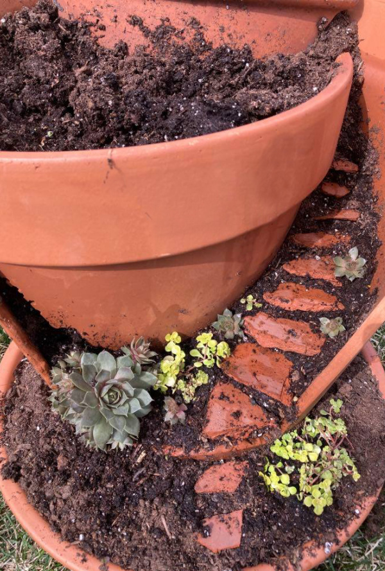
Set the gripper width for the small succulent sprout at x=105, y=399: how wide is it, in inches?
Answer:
3.1
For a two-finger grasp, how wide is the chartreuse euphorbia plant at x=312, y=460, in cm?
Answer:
7.3
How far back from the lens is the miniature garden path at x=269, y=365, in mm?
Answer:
450
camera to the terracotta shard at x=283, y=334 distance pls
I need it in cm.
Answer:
45.6
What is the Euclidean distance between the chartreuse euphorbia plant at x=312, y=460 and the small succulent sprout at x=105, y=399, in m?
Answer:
0.179
